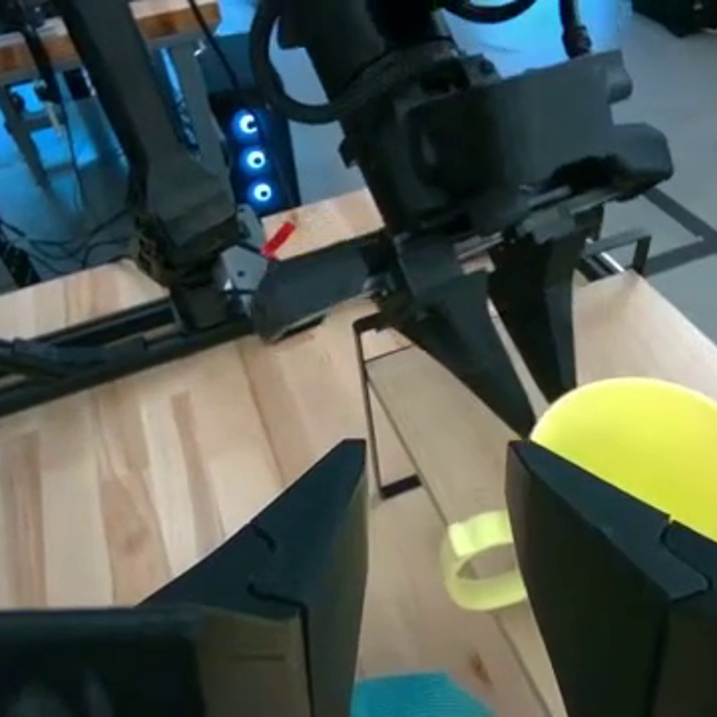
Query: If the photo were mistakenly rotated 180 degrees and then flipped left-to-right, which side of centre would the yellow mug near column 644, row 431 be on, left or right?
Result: Right
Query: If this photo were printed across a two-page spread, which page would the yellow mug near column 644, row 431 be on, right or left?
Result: Right
